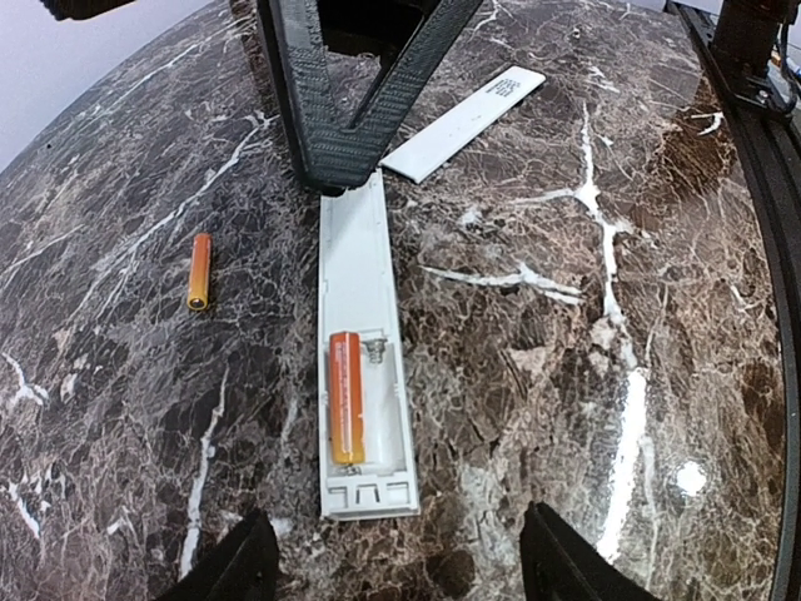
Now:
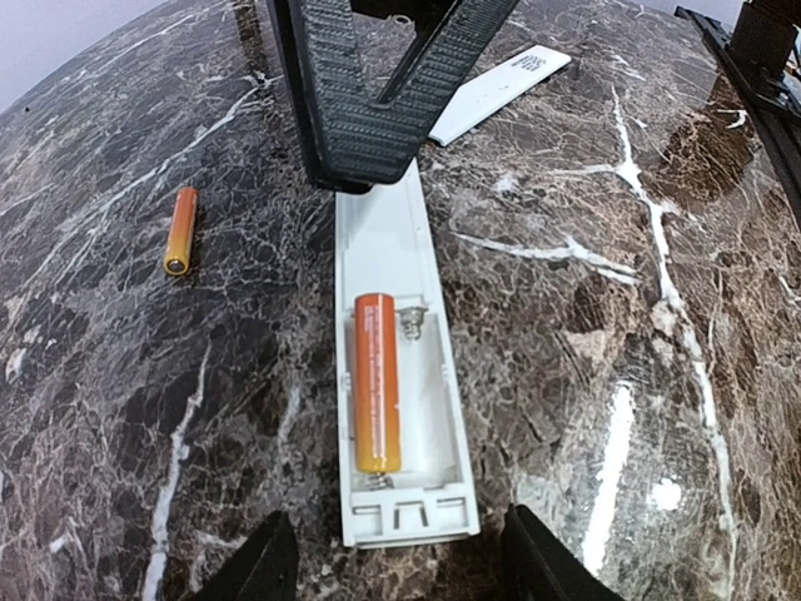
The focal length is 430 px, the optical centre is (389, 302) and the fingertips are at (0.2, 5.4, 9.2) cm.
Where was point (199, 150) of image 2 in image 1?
[210, 194]
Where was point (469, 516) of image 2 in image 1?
[411, 496]
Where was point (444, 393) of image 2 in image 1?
[397, 405]
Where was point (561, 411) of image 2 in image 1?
[501, 415]
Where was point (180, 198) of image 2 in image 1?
[196, 243]
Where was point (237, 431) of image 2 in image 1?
[250, 434]
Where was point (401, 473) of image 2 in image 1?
[365, 464]
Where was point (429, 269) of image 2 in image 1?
[389, 306]
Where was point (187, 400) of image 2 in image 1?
[211, 411]
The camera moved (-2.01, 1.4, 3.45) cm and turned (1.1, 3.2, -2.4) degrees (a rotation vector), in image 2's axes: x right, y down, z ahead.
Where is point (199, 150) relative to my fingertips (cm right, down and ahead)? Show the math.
In image 1: (210, 194)
Lens distortion: too large to triangulate
Estimated depth ≈ 20.2 cm
Right of the camera ≈ -10.0 cm
Down from the camera ≈ -8.0 cm
From the fingertips = (right, down, depth) − fingertips = (-10.0, -8.0, 20.2) − (0.2, 5.4, 9.2) = (-10.2, -13.4, 11.0) cm
Is that point where the fingertips would close? no
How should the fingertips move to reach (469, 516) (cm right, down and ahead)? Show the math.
In image 1: (411, 496)
Lens distortion: too large to triangulate
Estimated depth ≈ 8.3 cm
Right of the camera ≈ 1.7 cm
Down from the camera ≈ 4.6 cm
From the fingertips = (right, down, depth) − fingertips = (1.7, 4.6, 8.3) − (0.2, 5.4, 9.2) = (1.5, -0.8, -0.9) cm
Is that point where the fingertips would close? maybe
